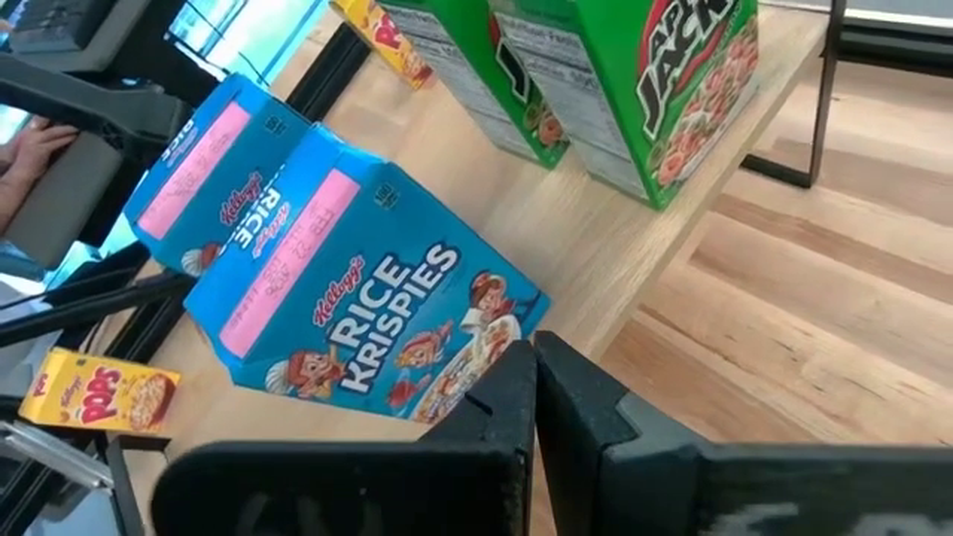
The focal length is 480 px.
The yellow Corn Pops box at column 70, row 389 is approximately 7.8 centimeters in width.
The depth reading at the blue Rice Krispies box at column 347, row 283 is 13.6 centimeters.
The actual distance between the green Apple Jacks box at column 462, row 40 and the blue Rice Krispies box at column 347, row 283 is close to 10.5 centimeters.
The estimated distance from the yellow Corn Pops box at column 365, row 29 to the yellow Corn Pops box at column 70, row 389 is 48.8 centimeters.
